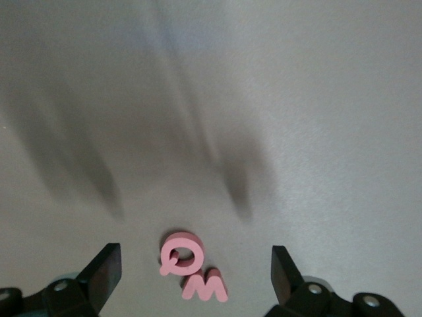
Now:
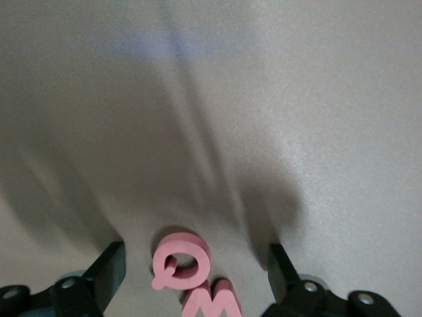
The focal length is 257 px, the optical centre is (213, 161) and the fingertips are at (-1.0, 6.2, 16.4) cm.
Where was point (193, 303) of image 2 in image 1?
[191, 286]
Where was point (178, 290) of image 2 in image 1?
[179, 276]
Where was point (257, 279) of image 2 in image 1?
[240, 268]
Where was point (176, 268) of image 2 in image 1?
[178, 259]
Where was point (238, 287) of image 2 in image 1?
[225, 275]
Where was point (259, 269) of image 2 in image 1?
[241, 261]
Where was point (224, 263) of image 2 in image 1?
[214, 256]
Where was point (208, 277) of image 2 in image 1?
[202, 266]
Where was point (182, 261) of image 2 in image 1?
[182, 254]
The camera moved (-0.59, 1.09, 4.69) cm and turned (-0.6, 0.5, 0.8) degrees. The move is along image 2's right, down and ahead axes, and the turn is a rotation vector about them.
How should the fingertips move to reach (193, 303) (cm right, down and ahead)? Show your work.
In image 1: (191, 286)
Lens distortion: small
Corrected for the turn = (191, 286) rotated by (0.6, -0.5, -0.8) degrees = (191, 283)
Shift in y = 283 − 303 = -20 px
Pixels from centre = 283 − 161 = 122 px
Depth = (focal length × move down − pixels from centre × move ahead) ÷ shift = (257 × 1.09 − 122 × 4.69) ÷ (-20) = (280.13 − 572.18) ÷ (-20) = -292.05 ÷ (-20) = 14.6 cm
Right of the camera = (x − centre x) × depth ÷ focal length = (193 − 213) × 14.6 ÷ 257 = -1.1 cm
Down from the camera = (y − centre y) × depth ÷ focal length = (303 − 161) × 14.6 ÷ 257 = 8.1 cm
Offset = (right, down, depth) − fingertips = (-1.1, 8.1, 14.6) − (-1.0, 6.2, 16.4) = (-0.1, 1.9, -1.8) cm
Between the fingers? maybe
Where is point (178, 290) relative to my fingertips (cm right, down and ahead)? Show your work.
In image 1: (179, 276)
Lens distortion: small
Corrected for the turn = (179, 276) rotated by (0.6, -0.5, -0.8) degrees = (178, 273)
Shift in y = 273 − 290 = -17 px
Pixels from centre = 273 − 161 = 112 px
Depth = (focal length × move down − pixels from centre × move ahead) ÷ shift = (257 × 1.09 − 112 × 4.69) ÷ (-17) = (280.13 − 525.28) ÷ (-17) = -245.15 ÷ (-17) = 14.4 cm
Right of the camera = (x − centre x) × depth ÷ focal length = (178 − 213) × 14.4 ÷ 257 = -2.0 cm
Down from the camera = (y − centre y) × depth ÷ focal length = (290 − 161) × 14.4 ÷ 257 = 7.2 cm
Offset = (right, down, depth) − fingertips = (-2.0, 7.2, 14.4) − (-1.0, 6.2, 16.4) = (-1.0, 1.0, -2.0) cm
Between the fingers? yes
